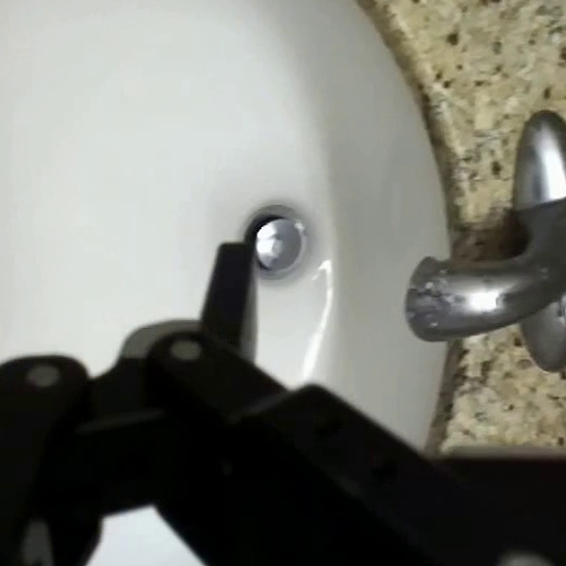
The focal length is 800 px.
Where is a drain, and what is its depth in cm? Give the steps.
Position in the image: (279, 238)
Endpoints: (266, 207), (290, 272)
Size in the image = sqrt((290 - 266)^2 + (272 - 207)^2) = 69 px
Real size ≈ 5.1 cm
Distance = focal length * real size / size in the image = 800 * 5.1 / 69 = 59.1 cm
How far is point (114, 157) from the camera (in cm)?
50.3
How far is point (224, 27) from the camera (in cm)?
51.7
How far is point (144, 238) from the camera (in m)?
0.520
